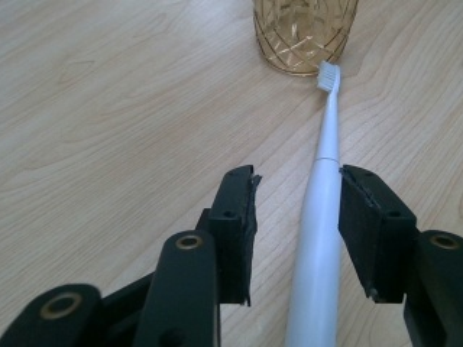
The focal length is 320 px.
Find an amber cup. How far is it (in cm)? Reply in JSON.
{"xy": [304, 33], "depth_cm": 21.6}
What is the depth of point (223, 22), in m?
0.267
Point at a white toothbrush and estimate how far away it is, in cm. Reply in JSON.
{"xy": [317, 239], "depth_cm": 17.7}
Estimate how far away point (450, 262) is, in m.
0.063
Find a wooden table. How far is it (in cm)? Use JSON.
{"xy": [88, 109], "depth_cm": 23.2}
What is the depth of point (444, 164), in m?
0.212
